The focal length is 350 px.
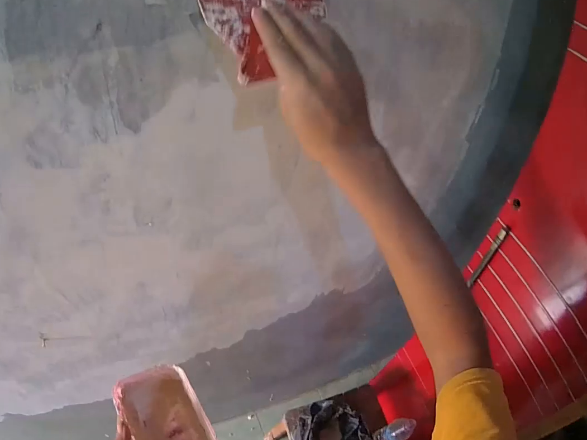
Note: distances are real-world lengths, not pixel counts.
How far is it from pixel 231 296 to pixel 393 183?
0.414m

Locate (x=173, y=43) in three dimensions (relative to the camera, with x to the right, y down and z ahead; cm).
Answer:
(-10.9, -17.2, 28.6)

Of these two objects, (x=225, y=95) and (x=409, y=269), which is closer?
(x=409, y=269)

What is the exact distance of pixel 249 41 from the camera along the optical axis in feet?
0.897

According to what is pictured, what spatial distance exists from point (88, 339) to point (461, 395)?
602 millimetres

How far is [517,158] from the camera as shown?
0.810 metres

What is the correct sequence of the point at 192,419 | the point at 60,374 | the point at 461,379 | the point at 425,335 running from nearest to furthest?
the point at 461,379
the point at 425,335
the point at 192,419
the point at 60,374

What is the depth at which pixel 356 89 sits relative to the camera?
29.2 centimetres

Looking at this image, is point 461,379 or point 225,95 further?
point 225,95

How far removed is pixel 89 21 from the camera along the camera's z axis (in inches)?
9.03

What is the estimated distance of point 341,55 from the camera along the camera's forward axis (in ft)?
0.931

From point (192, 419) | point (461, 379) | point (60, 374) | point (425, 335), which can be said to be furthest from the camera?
point (60, 374)

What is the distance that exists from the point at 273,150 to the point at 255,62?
16.7cm

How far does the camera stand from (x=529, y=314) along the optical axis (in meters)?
0.565

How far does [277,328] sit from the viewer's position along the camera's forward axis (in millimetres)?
807

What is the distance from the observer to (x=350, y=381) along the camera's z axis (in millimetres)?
1563

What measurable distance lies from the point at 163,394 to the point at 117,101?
0.415 meters

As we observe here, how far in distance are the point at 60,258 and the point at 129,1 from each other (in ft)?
1.126

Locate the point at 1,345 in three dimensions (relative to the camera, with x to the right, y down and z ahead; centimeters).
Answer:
(-53.4, 25.4, 44.1)

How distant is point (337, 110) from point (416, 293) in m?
0.184

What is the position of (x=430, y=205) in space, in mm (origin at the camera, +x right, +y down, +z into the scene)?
(302, -29, 710)

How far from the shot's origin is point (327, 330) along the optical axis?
38.20 inches
